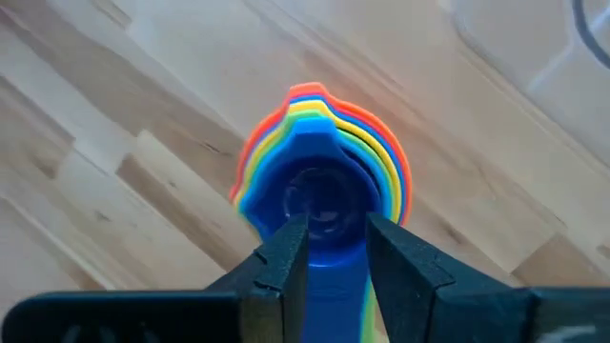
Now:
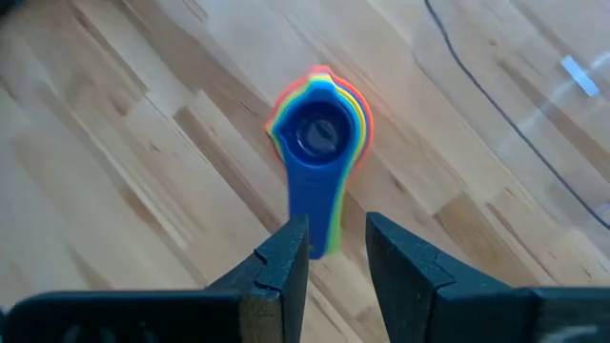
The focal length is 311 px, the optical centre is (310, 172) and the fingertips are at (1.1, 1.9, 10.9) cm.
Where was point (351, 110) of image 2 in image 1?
[369, 161]
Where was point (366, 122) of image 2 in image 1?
[399, 174]
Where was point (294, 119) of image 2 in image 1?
[272, 187]
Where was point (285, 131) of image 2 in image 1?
[260, 208]
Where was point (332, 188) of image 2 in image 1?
[357, 298]
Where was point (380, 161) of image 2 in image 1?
[422, 202]
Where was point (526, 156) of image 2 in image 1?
out of view
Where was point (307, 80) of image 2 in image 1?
[285, 115]
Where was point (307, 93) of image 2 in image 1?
[288, 143]
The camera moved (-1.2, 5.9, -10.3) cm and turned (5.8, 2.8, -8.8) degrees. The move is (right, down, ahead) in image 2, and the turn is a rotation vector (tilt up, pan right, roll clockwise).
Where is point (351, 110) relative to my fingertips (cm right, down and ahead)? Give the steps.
Match in image 1: (369, 161)
Lens distortion: small
Corrected for the turn = (369, 161) rotated by (-5.8, -2.8, 8.8) degrees = (352, 200)
Shift in y = 200 - 110 = 90 px
Pixels from centre = 200 - 172 = 28 px
Depth = (focal length · move down - pixels from centre · move ahead) / shift = (311 · 5.9 - 28 · (-10.3)) / 90 = (1834.9 - (-288.4)) / 90 = 2123.3 / 90 = 23.6 cm
Right of the camera = (x - centre x) · depth / focal length = (351 - 310) · 23.6 / 311 = 3.1 cm
Down from the camera = (y - centre y) · depth / focal length = (110 - 172) · 23.6 / 311 = -4.7 cm
From the fingertips = (right, down, depth) - fingertips = (3.1, -4.7, 23.6) - (1.1, 1.9, 10.9) = (2.0, -6.6, 12.7) cm
Between the fingers? no
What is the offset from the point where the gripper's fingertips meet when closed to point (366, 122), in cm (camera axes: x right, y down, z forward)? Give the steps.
Match in image 1: (399, 174)
Lens distortion: small
Corrected for the turn = (399, 174) rotated by (-5.8, -2.8, 8.8) degrees = (380, 218)
Shift in y = 218 - 122 = 96 px
Pixels from centre = 218 - 172 = 46 px
Depth = (focal length · move down - pixels from centre · move ahead) / shift = (311 · 5.9 - 46 · (-10.3)) / 96 = (1834.9 - (-473.8)) / 96 = 2308.7 / 96 = 24.0 cm
Right of the camera = (x - centre x) · depth / focal length = (366 - 310) · 24.0 / 311 = 4.3 cm
Down from the camera = (y - centre y) · depth / focal length = (122 - 172) · 24.0 / 311 = -3.9 cm
From the fingertips = (right, down, depth) - fingertips = (4.3, -3.9, 24.0) - (1.1, 1.9, 10.9) = (3.2, -5.8, 13.1) cm
Between the fingers? no
